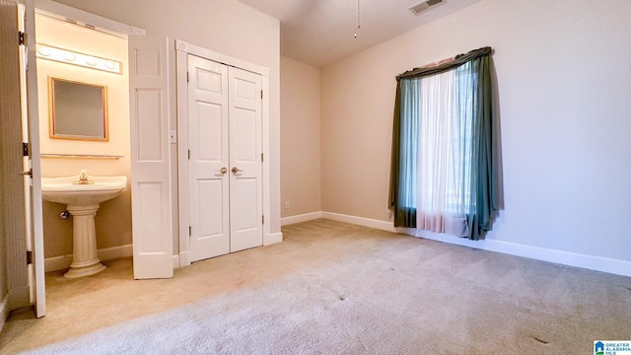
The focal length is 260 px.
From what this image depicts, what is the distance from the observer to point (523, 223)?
306 centimetres

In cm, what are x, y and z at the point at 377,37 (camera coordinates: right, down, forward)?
(98, -223, 418)

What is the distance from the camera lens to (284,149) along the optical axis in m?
4.94

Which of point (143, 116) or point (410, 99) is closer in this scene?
point (143, 116)

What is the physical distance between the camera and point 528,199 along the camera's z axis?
301 centimetres

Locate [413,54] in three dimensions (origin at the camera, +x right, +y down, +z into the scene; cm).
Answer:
(148, -185, 395)

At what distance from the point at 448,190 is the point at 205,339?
3249 millimetres

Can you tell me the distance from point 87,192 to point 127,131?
1127 mm

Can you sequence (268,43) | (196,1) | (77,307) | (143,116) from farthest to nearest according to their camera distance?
(268,43), (196,1), (143,116), (77,307)

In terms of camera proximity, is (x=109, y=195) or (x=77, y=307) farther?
(x=109, y=195)

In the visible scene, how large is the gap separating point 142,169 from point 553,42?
4411 mm

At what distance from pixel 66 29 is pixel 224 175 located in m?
2.27

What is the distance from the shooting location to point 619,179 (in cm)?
250

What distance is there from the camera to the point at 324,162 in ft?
17.9

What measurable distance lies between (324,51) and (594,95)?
3625mm

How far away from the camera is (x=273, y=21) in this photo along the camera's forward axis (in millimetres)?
3590

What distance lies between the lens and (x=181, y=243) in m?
2.82

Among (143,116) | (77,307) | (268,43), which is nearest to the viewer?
(77,307)

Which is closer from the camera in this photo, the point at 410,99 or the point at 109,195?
the point at 109,195

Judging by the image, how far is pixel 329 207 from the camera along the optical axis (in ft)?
17.6

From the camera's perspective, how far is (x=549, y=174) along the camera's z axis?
2.87 m

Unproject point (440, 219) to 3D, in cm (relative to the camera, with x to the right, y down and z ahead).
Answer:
(173, 58, 363)

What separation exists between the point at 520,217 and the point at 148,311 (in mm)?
3841
